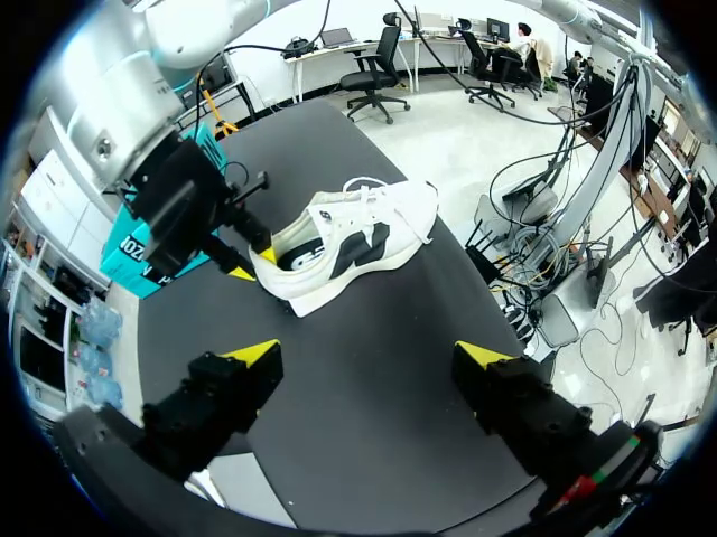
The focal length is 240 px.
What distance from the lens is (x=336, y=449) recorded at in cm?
22.9

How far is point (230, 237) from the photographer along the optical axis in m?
0.426

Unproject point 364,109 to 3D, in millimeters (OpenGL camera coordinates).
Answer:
(7, 1665, -2163)

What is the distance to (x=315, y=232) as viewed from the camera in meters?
0.321

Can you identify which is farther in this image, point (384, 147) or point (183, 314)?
point (384, 147)

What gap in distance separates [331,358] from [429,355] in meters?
0.128

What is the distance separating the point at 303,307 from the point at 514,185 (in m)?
1.137

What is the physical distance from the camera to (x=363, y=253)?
0.992ft

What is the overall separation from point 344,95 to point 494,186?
2337 mm

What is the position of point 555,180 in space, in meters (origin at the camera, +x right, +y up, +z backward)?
(1.121, 0.485, -0.983)

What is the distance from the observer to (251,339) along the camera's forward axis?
31.6 centimetres

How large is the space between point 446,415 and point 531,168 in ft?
6.644

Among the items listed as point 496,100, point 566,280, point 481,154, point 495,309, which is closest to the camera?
point 495,309

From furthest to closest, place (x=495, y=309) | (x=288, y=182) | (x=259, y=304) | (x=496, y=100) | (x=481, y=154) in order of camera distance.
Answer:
(x=496, y=100), (x=481, y=154), (x=288, y=182), (x=259, y=304), (x=495, y=309)

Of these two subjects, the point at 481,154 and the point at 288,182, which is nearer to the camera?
the point at 288,182

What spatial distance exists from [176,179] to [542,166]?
229.2 centimetres

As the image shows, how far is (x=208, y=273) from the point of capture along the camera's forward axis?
1.278 feet

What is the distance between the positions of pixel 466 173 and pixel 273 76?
2.667 m

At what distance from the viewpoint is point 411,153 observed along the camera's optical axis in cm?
165.3

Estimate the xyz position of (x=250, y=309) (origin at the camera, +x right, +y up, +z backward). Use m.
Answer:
(-0.181, -0.074, -0.342)

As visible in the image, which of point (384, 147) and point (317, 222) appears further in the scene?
point (384, 147)

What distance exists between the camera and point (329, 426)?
0.245 metres

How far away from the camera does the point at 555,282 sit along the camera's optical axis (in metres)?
0.778
